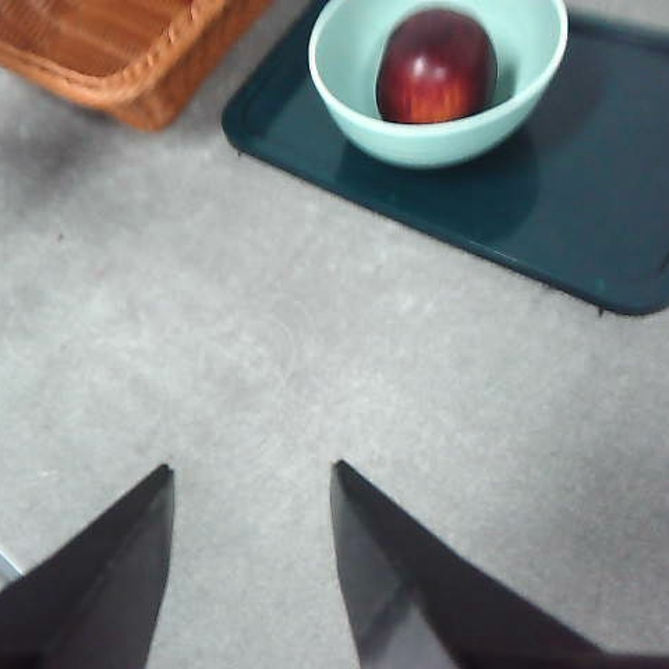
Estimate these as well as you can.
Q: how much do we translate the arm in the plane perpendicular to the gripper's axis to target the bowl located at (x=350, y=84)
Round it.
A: 2 in to the right / 3 in up
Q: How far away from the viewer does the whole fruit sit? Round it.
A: 12 in
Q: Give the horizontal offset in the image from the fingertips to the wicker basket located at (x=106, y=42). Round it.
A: 4 in to the left
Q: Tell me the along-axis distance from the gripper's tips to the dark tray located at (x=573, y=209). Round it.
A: 8 in
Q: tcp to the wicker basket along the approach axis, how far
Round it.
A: 15 in
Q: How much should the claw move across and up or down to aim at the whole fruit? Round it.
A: 3 in to the right / 3 in up
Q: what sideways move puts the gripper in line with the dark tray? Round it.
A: 6 in to the right
